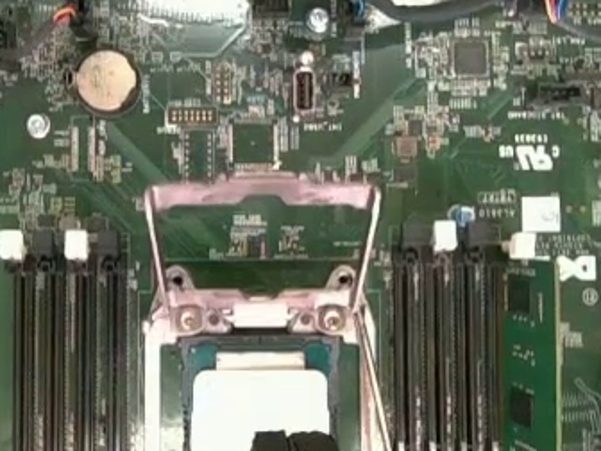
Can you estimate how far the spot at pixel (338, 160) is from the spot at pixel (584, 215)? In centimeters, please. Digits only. 8
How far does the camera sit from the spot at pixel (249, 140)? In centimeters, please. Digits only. 24
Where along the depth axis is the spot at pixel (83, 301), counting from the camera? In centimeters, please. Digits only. 23
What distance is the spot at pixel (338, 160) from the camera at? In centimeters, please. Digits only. 24
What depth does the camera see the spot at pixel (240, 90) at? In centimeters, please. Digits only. 24
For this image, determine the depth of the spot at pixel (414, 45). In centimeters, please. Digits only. 24
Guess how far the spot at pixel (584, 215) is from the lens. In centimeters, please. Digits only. 25
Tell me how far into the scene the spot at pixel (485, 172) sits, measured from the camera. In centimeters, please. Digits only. 24
